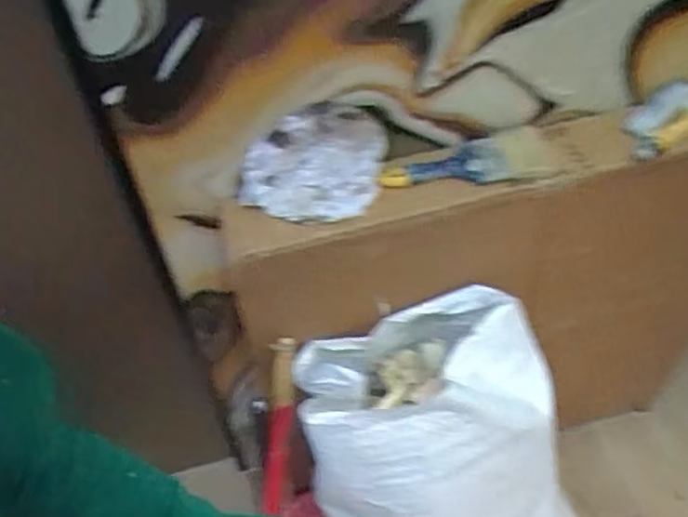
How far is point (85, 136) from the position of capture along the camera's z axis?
756 millimetres

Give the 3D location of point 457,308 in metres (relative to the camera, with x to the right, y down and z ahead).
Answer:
(0.164, 0.072, 0.974)

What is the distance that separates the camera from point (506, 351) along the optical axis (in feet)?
2.99

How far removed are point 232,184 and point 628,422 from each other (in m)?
1.06

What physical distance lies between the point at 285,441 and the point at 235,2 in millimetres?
644

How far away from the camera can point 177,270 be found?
0.96 m

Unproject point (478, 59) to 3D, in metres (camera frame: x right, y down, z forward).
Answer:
(0.159, -0.236, 0.800)

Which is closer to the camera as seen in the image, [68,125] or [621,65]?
[68,125]

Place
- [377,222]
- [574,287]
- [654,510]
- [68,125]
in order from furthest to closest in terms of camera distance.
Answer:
[654,510] > [574,287] > [377,222] > [68,125]

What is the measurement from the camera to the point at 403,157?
2.797ft

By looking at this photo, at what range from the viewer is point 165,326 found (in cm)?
102.8

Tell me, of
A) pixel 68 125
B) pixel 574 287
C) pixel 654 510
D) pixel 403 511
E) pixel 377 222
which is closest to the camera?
pixel 68 125

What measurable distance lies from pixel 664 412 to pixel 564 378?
12.44 inches

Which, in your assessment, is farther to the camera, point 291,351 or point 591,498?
point 591,498

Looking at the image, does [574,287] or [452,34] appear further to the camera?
[574,287]

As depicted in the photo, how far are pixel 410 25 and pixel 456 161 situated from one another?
187 mm

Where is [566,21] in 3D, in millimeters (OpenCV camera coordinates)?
(269, -286, 817)

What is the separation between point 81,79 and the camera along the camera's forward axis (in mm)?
681

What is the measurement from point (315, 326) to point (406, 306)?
0.437 feet

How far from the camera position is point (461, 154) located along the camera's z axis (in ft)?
2.76

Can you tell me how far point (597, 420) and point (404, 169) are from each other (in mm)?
889

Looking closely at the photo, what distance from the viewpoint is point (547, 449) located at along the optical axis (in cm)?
95.4

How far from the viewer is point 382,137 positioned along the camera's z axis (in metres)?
0.82
